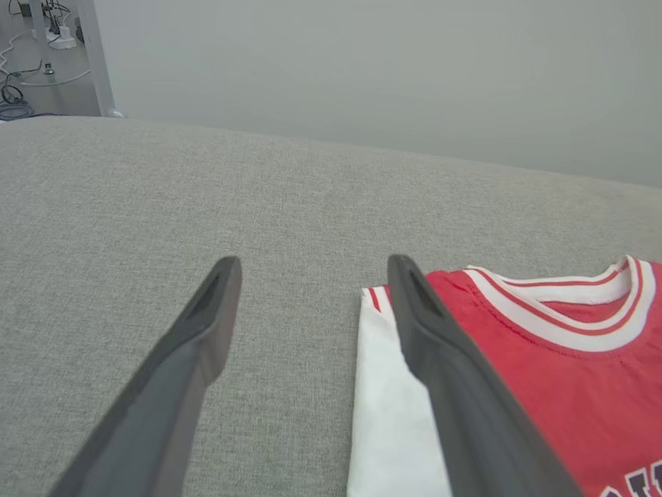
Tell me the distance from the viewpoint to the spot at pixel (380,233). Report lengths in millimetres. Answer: 295 millimeters
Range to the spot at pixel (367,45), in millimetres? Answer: 557 millimeters
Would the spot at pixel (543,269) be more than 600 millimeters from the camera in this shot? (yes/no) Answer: no
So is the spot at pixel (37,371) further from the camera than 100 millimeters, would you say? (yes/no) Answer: yes
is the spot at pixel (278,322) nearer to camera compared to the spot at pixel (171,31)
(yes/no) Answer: yes
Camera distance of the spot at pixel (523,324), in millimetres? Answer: 250 millimeters
